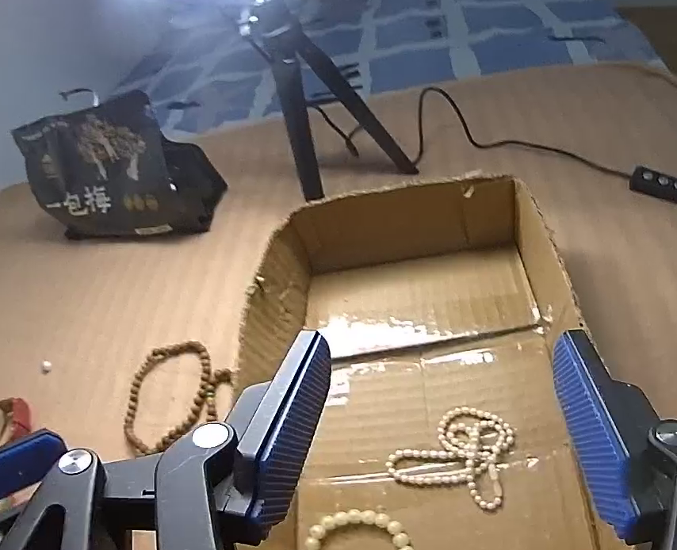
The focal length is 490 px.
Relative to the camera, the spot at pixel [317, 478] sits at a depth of 26.4 cm.
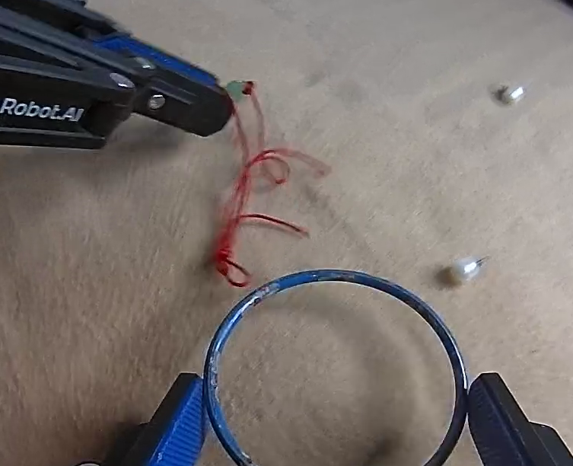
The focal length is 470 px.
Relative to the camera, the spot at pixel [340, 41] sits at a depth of 22.9 cm.
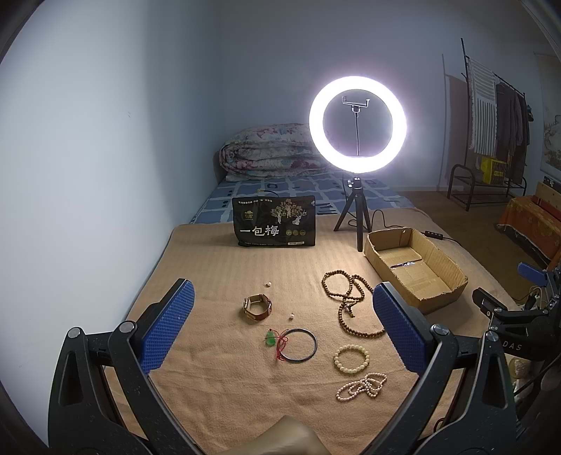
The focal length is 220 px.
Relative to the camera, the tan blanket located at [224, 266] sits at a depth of 55.0 cm.
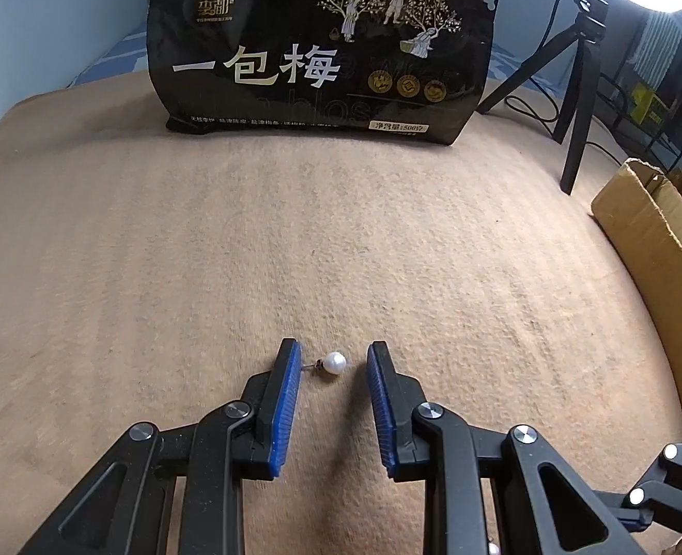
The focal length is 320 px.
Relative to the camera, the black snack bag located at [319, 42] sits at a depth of 16.2 cm.
